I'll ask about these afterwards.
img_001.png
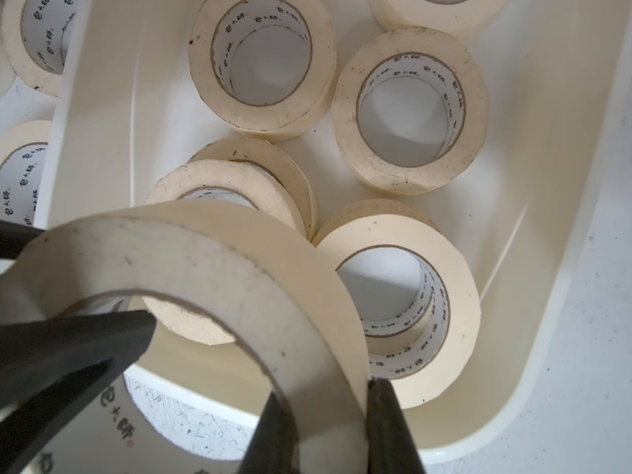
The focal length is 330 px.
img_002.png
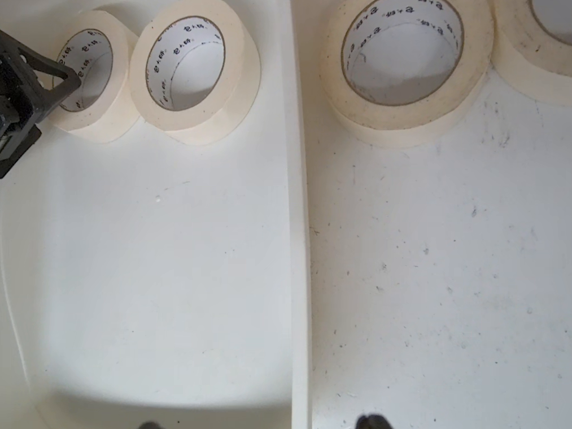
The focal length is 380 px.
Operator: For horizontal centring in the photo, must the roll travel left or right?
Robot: Right
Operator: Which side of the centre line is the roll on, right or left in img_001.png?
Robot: Right
